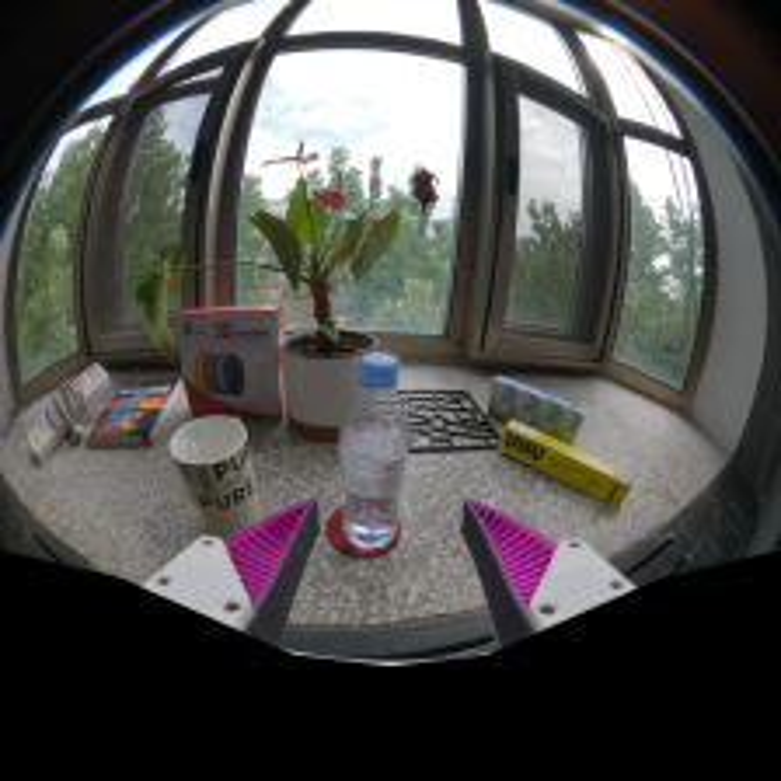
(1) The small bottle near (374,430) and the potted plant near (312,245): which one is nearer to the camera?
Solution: The small bottle
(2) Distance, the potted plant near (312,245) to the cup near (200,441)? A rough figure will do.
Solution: 37 centimetres
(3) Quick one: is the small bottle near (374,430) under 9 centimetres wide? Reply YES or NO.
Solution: YES
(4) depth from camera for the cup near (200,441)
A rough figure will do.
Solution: 29 centimetres
